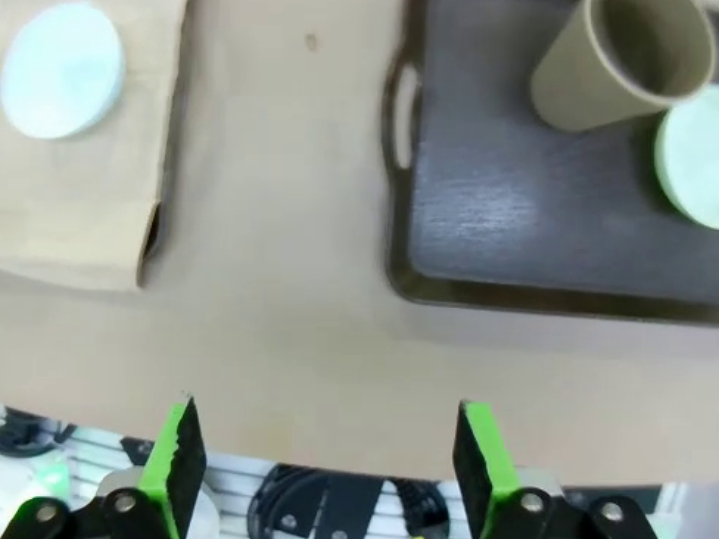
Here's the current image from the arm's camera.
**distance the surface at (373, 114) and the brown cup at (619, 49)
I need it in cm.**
Somewhere around 20.1 cm.

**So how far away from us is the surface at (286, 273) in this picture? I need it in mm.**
Roughly 429 mm.

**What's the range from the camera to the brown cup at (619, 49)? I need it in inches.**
Around 13.5 in.

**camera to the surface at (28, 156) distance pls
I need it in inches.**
I'd estimate 16.5 in.

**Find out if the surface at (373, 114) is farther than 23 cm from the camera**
Yes.

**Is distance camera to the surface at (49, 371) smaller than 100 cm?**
Yes.

